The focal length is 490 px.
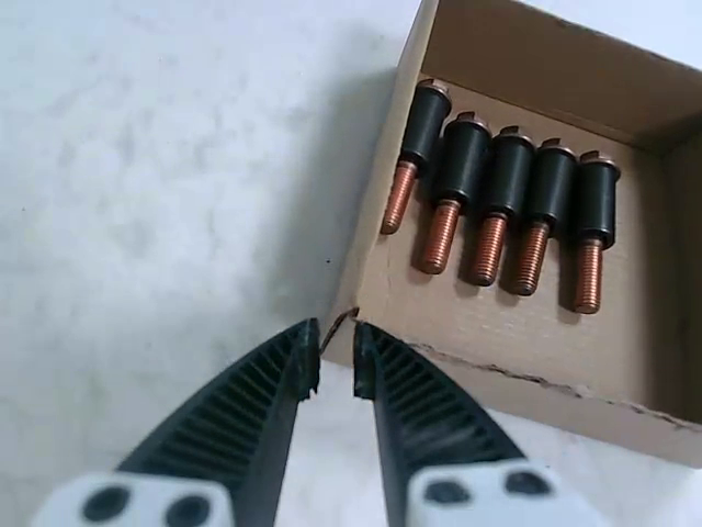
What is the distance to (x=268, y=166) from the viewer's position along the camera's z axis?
0.20 meters

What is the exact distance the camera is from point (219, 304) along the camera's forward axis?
173mm

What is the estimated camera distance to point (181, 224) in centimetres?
18.2

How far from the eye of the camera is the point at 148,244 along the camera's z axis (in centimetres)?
17.6

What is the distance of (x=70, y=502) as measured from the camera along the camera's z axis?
2.78 inches

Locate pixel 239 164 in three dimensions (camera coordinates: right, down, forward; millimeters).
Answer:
(-49, -40, 197)

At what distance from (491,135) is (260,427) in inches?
6.39

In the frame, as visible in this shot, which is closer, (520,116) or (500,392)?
(500,392)

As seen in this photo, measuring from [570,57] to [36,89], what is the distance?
0.22 meters

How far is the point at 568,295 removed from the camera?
0.663 feet

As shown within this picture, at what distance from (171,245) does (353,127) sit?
9.2 cm

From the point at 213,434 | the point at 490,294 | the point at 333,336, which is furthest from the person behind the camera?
the point at 490,294

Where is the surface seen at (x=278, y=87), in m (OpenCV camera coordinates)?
(-0.037, -0.077, 0.217)

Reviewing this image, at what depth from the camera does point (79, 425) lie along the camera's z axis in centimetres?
14.9

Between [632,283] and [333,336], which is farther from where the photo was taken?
[632,283]

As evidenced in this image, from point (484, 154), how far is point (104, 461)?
174mm

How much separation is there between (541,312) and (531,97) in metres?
0.10

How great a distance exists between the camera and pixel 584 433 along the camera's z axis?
0.579ft

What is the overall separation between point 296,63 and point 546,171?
0.12 metres

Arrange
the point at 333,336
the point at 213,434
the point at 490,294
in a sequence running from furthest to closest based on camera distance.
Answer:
the point at 490,294, the point at 333,336, the point at 213,434

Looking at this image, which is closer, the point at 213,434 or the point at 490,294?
the point at 213,434

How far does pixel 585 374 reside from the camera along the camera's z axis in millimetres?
190

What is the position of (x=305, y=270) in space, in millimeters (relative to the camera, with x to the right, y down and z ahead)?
(-21, 2, 184)
